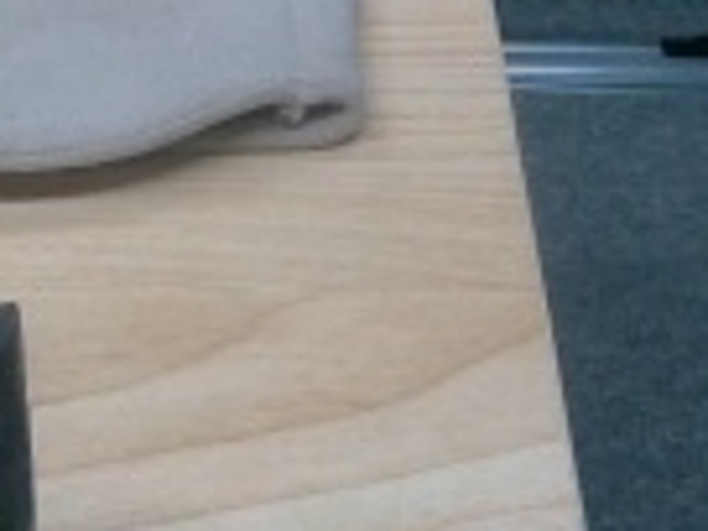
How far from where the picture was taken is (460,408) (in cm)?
15.6

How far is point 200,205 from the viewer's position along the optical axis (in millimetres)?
187

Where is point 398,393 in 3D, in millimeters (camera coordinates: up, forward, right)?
(-18, 157, 6)

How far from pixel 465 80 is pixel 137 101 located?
62 mm

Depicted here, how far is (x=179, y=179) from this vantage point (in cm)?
19.2

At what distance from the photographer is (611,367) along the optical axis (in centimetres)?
97.6

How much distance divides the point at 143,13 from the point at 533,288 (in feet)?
0.294

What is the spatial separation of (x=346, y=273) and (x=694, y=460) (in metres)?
0.794

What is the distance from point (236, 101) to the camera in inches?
7.59

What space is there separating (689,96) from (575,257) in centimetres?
31.1

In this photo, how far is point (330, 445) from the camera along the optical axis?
0.151 m

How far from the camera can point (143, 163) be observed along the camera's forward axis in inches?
7.65

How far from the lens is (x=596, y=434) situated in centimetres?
92.2

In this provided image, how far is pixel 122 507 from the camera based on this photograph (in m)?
0.143

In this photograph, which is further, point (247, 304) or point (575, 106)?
point (575, 106)

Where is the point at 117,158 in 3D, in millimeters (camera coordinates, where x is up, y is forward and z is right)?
(17, 187, -39)

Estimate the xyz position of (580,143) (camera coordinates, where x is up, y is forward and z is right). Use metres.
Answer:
(0.128, 1.206, 0.239)

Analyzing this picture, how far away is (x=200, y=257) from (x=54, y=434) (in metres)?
0.039

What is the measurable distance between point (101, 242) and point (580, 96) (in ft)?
3.745
